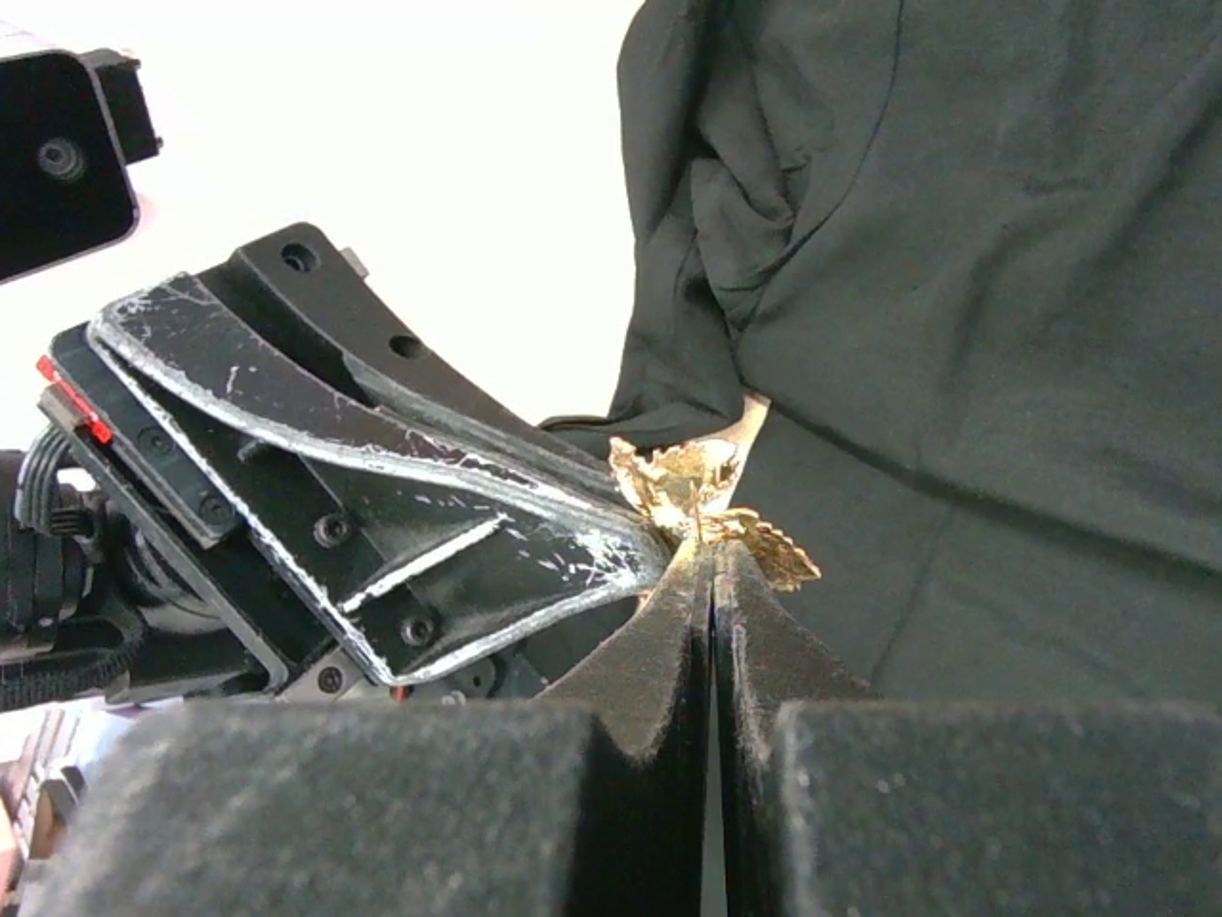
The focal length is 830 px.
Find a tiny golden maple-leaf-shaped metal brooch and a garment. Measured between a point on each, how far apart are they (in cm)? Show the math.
Tiny golden maple-leaf-shaped metal brooch: pixel (674, 486), depth ≈ 15.5 cm
Garment: pixel (1079, 243), depth ≈ 28.0 cm
Gap in the image plane ≈ 15.3 cm
Depth gap = 28.0 − 15.5 = 12.5 cm
Distance = √(gap in the image plane² + depth gap²) = √(15.3² + 12.5²) = 19.8 cm
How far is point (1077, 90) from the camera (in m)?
0.292
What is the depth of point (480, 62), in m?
0.482
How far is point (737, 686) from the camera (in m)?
0.085
